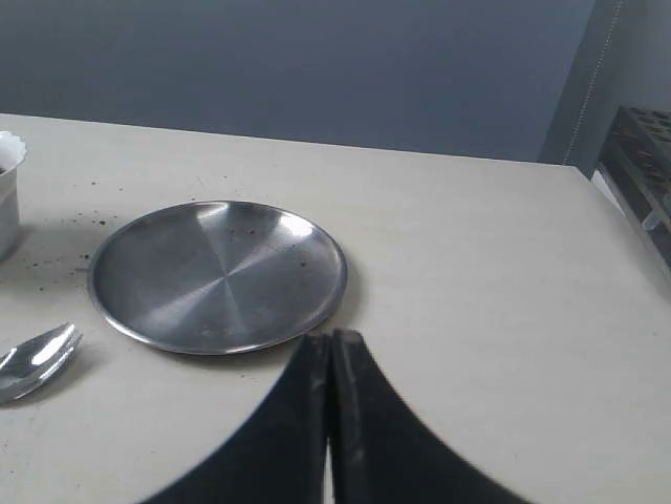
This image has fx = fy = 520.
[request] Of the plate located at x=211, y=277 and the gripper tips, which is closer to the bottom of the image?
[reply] The gripper tips.
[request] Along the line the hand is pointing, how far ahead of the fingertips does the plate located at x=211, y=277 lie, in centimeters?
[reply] Around 28.5 centimeters.
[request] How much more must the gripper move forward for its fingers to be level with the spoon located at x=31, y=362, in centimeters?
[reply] Around 16.8 centimeters.
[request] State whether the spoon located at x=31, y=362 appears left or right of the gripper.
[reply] Left.
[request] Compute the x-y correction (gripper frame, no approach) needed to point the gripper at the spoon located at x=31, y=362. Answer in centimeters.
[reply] Left 18.0 centimeters; down 11.3 centimeters.
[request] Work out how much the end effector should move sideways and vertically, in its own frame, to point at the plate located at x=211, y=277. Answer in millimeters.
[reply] Left 97 millimeters; down 113 millimeters.
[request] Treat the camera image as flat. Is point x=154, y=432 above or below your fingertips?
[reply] Below.
